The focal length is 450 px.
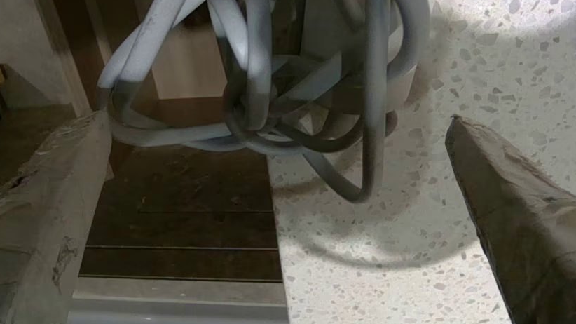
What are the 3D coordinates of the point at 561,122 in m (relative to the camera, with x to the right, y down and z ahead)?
(0.095, -0.014, 0.167)

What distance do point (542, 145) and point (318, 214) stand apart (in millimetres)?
88

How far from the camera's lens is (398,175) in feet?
0.601

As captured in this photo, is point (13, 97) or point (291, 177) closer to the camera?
point (291, 177)

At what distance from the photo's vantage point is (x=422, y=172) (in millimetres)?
182

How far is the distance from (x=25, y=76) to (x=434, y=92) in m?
1.232

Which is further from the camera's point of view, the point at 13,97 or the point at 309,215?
the point at 13,97

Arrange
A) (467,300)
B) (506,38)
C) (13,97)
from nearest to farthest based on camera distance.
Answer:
(506,38) < (467,300) < (13,97)

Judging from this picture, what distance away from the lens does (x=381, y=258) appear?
0.679 feet

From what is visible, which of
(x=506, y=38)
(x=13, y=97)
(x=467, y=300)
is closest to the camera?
(x=506, y=38)

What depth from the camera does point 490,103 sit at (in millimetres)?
165

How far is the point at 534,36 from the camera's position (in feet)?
0.497

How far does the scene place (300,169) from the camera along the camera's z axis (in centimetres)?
18.4

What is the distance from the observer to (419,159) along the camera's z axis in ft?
0.586

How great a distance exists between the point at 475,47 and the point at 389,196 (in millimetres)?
65

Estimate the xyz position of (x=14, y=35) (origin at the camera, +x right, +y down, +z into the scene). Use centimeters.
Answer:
(-68.0, -31.4, 105.4)

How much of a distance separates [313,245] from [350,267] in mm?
21

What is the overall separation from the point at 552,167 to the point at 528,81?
0.038m

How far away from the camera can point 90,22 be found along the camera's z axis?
615 millimetres

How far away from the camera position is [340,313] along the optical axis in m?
0.229

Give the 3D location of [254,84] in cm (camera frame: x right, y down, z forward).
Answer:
(-1.0, -2.2, 12.7)
